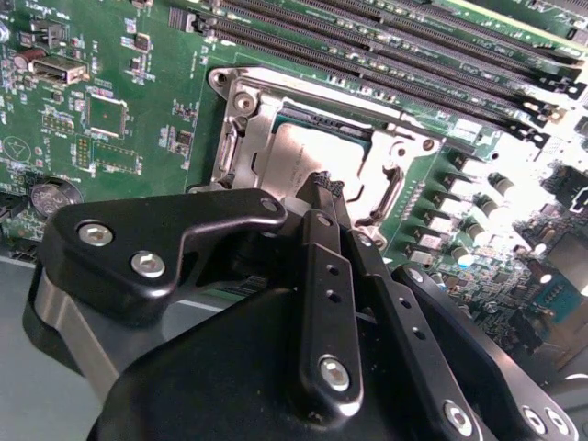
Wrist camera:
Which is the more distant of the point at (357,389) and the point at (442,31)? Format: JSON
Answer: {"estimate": "point at (442,31)"}
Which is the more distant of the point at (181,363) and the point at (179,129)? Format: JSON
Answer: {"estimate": "point at (179,129)"}
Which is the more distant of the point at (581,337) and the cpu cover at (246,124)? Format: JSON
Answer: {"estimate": "point at (581,337)"}
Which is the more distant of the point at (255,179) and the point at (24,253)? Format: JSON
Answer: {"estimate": "point at (24,253)"}
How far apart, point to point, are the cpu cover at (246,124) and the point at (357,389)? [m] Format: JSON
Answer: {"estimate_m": 0.120}
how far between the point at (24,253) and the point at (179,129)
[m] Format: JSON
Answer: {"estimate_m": 0.113}
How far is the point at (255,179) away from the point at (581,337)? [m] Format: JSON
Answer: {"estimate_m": 0.187}
